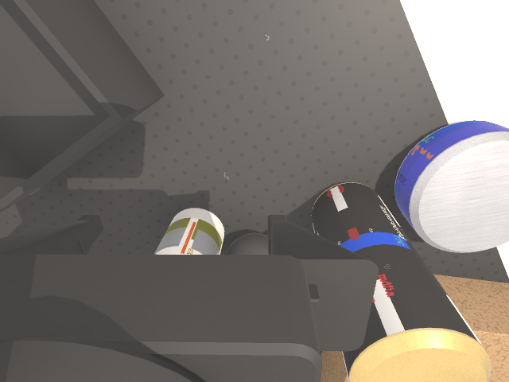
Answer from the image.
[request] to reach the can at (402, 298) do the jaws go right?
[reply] yep
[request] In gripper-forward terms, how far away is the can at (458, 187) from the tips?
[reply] roughly 6.1 cm
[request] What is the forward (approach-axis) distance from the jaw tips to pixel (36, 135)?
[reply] roughly 9.9 cm
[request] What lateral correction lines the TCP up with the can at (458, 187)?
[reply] 15.2 cm to the right
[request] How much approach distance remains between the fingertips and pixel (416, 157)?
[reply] roughly 8.1 cm
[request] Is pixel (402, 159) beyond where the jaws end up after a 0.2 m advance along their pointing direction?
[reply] nope
